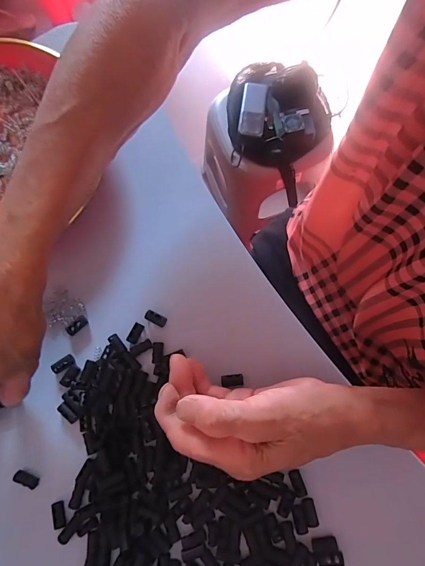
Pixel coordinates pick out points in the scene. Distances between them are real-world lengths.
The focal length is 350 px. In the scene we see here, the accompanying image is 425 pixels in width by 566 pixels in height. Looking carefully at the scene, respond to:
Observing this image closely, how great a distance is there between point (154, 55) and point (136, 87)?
0.024 metres

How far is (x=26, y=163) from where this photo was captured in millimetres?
228

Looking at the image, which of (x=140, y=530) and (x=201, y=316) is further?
(x=201, y=316)

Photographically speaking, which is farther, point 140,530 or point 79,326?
point 79,326

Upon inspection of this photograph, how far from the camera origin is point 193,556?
252 mm

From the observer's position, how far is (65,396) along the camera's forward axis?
0.288 metres

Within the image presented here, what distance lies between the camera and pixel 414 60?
19.8 centimetres

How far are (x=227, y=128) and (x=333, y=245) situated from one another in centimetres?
54.4

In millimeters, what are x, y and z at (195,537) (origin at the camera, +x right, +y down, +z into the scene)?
(-12, 192, 255)

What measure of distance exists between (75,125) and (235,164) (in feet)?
1.969

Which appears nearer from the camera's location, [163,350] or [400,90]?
[400,90]

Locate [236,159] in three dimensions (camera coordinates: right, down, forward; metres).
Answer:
(0.055, -0.276, 0.789)

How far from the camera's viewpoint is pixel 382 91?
223mm

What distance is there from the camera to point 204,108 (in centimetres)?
100.4

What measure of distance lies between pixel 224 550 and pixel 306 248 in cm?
30.7

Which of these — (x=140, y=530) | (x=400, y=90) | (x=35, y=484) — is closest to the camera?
(x=400, y=90)

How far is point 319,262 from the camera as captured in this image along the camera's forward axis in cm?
40.9

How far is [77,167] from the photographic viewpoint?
0.227 m

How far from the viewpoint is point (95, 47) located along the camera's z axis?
22.3 centimetres

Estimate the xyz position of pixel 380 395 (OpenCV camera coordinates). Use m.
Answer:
(0.120, 0.080, 0.243)

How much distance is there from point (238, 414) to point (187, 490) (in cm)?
10.9

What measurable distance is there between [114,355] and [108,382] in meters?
0.022

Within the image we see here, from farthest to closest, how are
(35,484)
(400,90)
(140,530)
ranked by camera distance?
(35,484)
(140,530)
(400,90)
